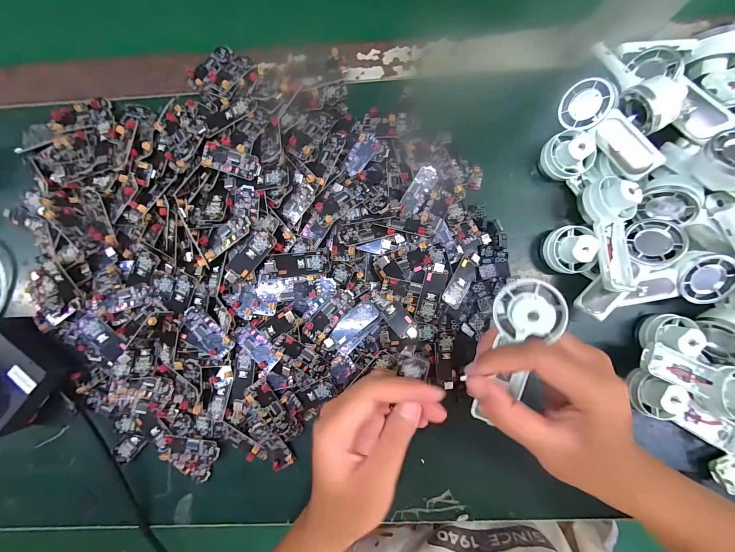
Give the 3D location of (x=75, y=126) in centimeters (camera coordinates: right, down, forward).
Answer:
(-26.7, -13.6, 28.5)

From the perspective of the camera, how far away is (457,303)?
0.265 metres

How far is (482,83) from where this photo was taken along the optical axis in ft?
0.946

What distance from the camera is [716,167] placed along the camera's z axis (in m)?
0.219

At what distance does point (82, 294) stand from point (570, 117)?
456mm

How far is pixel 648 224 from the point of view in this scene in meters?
0.254

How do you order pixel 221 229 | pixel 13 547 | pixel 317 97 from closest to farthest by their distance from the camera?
pixel 221 229
pixel 317 97
pixel 13 547

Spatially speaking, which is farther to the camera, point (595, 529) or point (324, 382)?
point (595, 529)

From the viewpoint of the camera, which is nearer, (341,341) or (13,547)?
(341,341)

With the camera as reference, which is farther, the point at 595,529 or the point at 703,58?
the point at 595,529

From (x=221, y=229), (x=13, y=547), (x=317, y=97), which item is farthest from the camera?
(x=13, y=547)

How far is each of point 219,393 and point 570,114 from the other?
1.259ft

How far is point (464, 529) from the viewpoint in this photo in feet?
0.944

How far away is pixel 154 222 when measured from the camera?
0.274 m

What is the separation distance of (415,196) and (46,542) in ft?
6.372

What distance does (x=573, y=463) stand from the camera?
178 mm

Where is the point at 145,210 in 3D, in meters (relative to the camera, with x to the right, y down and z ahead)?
(-0.185, -0.055, 0.259)

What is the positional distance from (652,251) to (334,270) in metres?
0.255

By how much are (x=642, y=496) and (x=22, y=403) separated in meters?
0.466

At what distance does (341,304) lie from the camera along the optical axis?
267 millimetres

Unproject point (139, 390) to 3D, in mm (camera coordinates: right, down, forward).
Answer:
(-198, 99, 270)

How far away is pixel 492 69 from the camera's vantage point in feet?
0.950

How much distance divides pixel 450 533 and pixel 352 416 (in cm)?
19.0
